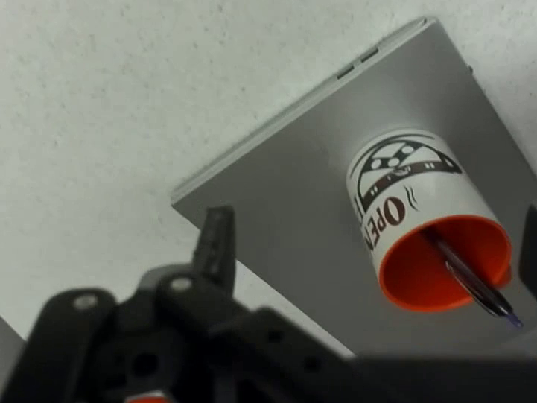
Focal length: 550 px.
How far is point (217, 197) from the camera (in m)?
0.414
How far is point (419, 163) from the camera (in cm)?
35.4
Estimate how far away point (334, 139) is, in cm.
39.2
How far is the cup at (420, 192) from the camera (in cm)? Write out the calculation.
Real size: about 12.3 cm
Edges: (399, 130), (459, 305)
Apparent size = sqrt((459 - 399)^2 + (305 - 130)^2) = 185 px
Distance = focal length * real size / apparent size = 550 * 12.3 / 185 = 36.6 cm
